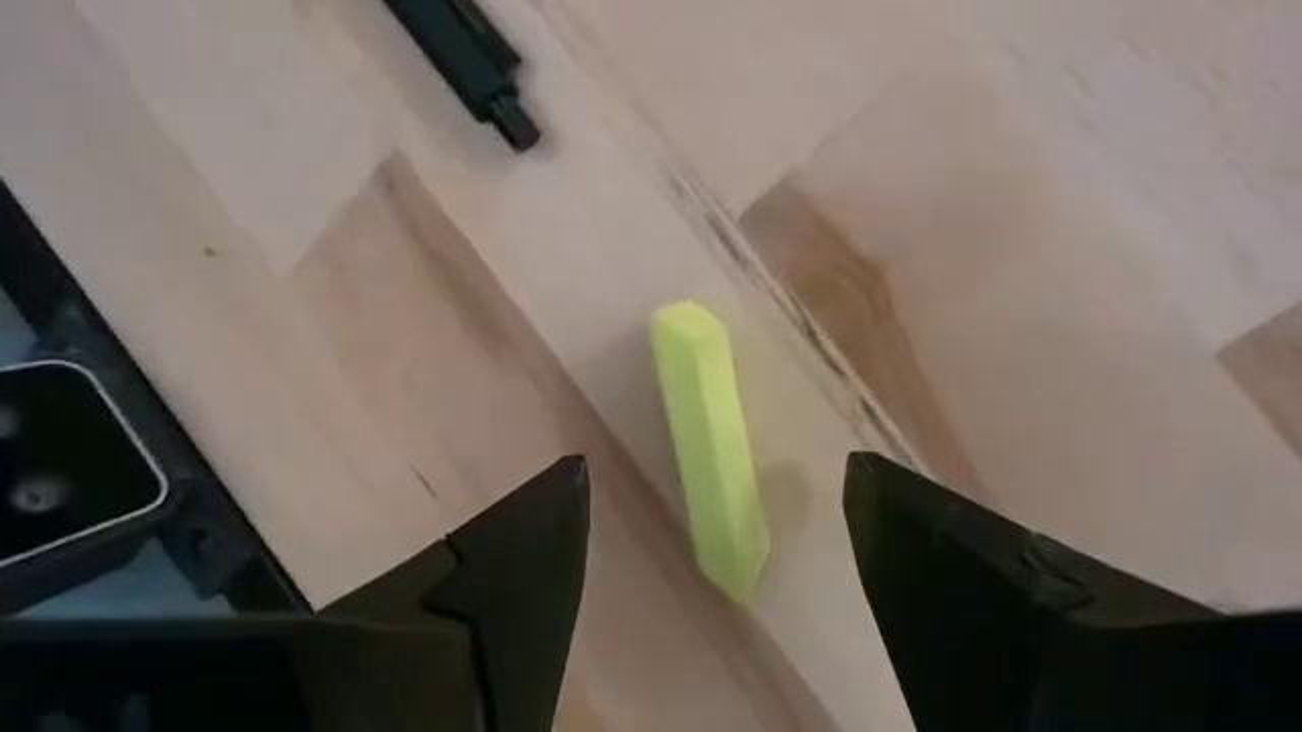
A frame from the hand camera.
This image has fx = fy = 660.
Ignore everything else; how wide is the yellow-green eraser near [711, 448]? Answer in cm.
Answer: approximately 1.3 centimeters
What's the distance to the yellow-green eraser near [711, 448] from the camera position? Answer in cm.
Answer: approximately 11.3 centimeters
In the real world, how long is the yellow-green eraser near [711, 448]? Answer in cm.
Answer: approximately 5.8 centimeters
